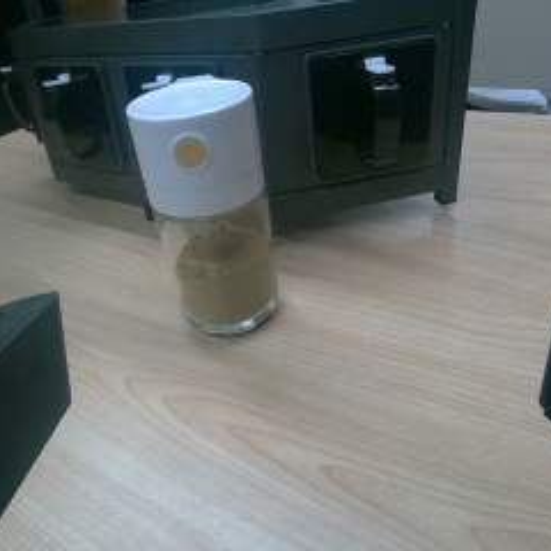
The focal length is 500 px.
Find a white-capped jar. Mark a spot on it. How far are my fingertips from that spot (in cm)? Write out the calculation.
Where the fingertips would meet: at (298, 304), depth ≈ 11.2 cm
White-capped jar: at (193, 118), depth ≈ 21.4 cm
Ahead = object depth − fingertip depth = 21.4 − 11.2 = 10.2 cm
Right of the fingertips ≈ -3.7 cm
Down from the fingertips ≈ -7.4 cm
Distance = √(ahead² + right² + down²) = √(10.2² + (-3.7)² + (-7.4)²) = 13.1 cm
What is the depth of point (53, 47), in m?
0.39
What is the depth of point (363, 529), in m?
0.19
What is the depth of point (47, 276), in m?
0.38
